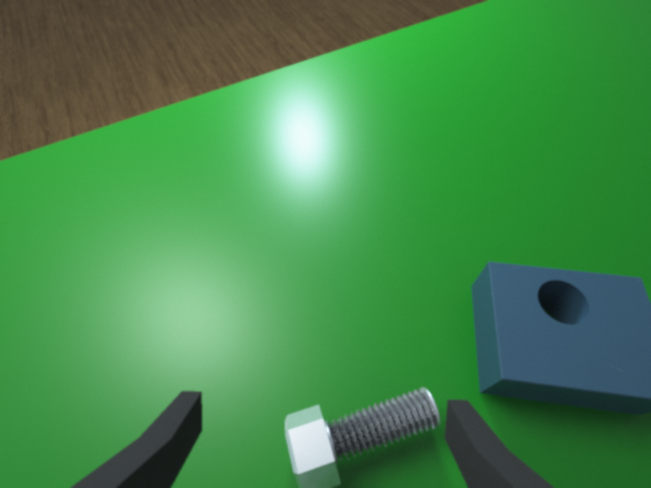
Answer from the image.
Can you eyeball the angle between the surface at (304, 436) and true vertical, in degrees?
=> 90 deg
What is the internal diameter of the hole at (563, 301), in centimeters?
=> 2.6 cm
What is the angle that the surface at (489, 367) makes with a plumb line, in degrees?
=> 0 deg
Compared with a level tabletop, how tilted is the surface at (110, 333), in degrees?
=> 0 deg
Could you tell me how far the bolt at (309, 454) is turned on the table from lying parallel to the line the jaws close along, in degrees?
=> 19 deg
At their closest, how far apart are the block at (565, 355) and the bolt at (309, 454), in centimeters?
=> 3.3 cm
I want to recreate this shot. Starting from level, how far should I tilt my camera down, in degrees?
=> 57 deg
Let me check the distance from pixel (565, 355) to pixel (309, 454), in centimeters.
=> 13.4 cm
